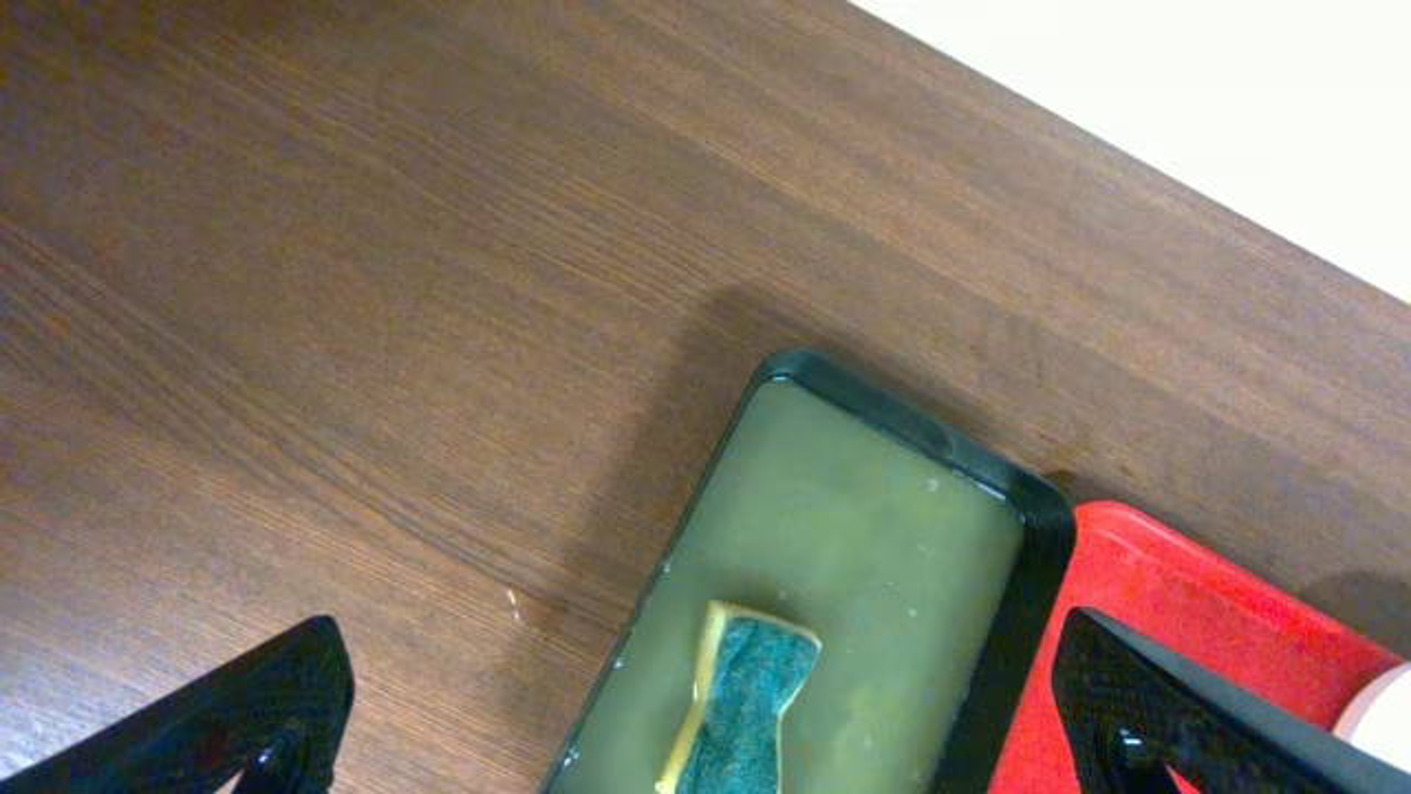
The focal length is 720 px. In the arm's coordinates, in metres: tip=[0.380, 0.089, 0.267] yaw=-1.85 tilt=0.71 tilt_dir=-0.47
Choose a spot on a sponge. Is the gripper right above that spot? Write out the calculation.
Sponge: at (757, 660)
Going straight down, the gripper lands at: (615, 592)
Offset right in the image ≈ 0.067 m
Offset up in the image ≈ -0.031 m
Image right, in the arm's axes = (cos(yaw), sin(yaw)) = (cos(-1.85), sin(-1.85)) = (-0.276, -0.961)
Image up, in the arm's axes = (-sin(yaw), cos(yaw)) = (0.961, -0.276)
Move = offset right · image right + offset up · image up = 0.067 · (-0.276, -0.961) + (-0.031) · (0.961, -0.276) = (-0.048, -0.056) m
Target = tip + move = (0.380, 0.089) + (-0.048, -0.056) = (0.332, 0.033) m
Length of the move = √((-0.048)² + (-0.056)²) = 0.074 m
Lined up (within 0.02 m)? 0.074 ≥ 0.02, so no
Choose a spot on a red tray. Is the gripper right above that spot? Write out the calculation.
Red tray: at (1143, 574)
Going straight down, the gripper lands at: (615, 592)
Offset right in the image ≈ 0.301 m
Offset up in the image ≈ 0.012 m
Image right, in the arm's axes = (cos(yaw), sin(yaw)) = (cos(-1.85), sin(-1.85)) = (-0.276, -0.961)
Image up, in the arm's axes = (-sin(yaw), cos(yaw)) = (0.961, -0.276)
Move = offset right · image right + offset up · image up = 0.301 · (-0.276, -0.961) + 0.012 · (0.961, -0.276) = (-0.072, -0.293) m
Target = tip + move = (0.380, 0.089) + (-0.072, -0.293) = (0.308, -0.204) m
Length of the move = √((-0.072)² + (-0.293)²) = 0.302 m
Lined up (within 0.02 m)? 0.302 ≥ 0.02, so no
